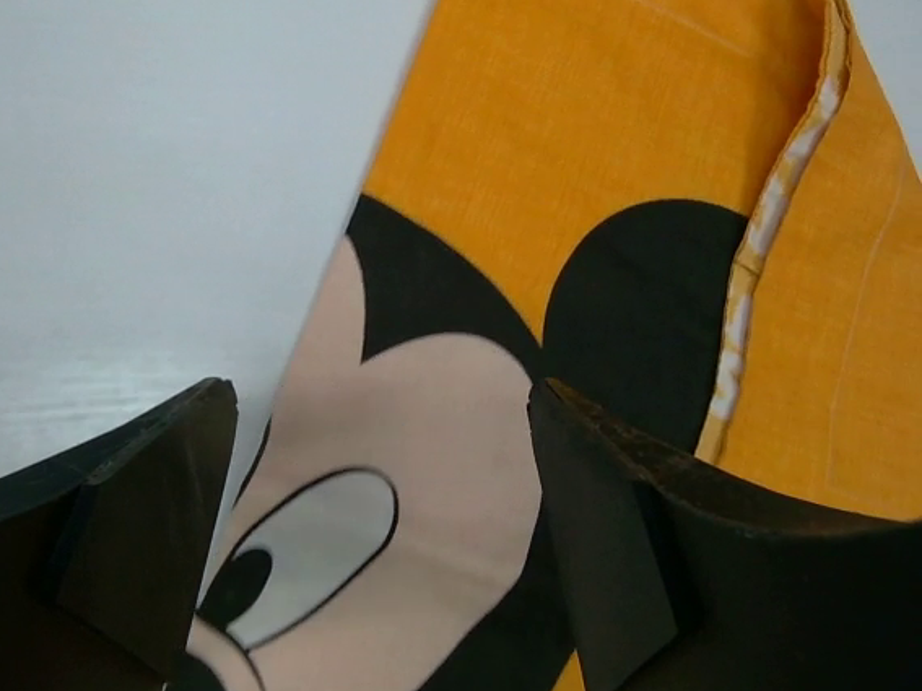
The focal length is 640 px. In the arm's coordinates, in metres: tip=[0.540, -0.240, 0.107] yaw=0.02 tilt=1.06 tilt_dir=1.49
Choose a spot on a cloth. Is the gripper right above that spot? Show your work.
Cloth: at (641, 194)
Going straight down, the gripper lands at: (352, 400)
Error right in the image: about 0.114 m
Error up in the image: about 0.080 m
Image right, in the arm's axes = (cos(yaw), sin(yaw)) = (cos(0.02), sin(0.02)) = (1.000, 0.020)
Image up, in the arm's axes = (-sin(yaw), cos(yaw)) = (-0.020, 1.000)
Move = error right * image right + error up * image up = 0.114 * (1.000, 0.020) + 0.080 * (-0.020, 1.000) = (0.112, 0.082) m
New position = tip + move = (0.540, -0.240) + (0.112, 0.082) = (0.652, -0.158) m
Distance to move = sqrt(0.112^2 + 0.082^2) = 0.139 m
Lined up (within 0.02 m)? 0.139 >= 0.02, so no
